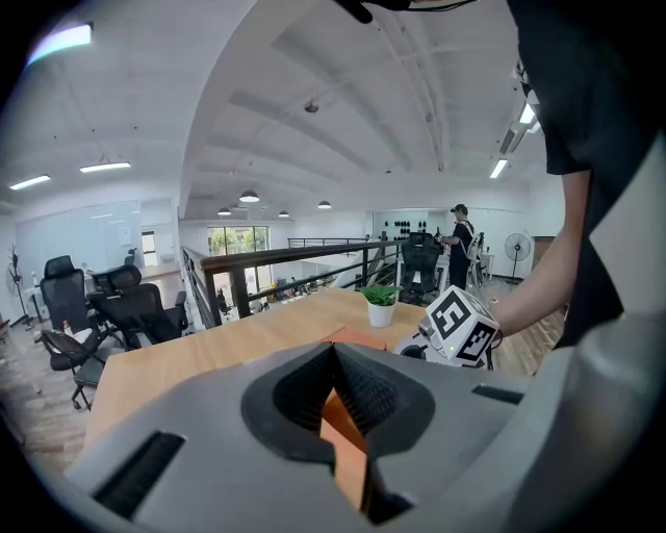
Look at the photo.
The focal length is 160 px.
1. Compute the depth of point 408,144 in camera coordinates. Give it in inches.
131.5in
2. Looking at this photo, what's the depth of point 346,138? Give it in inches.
136.0in
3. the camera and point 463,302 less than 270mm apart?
yes
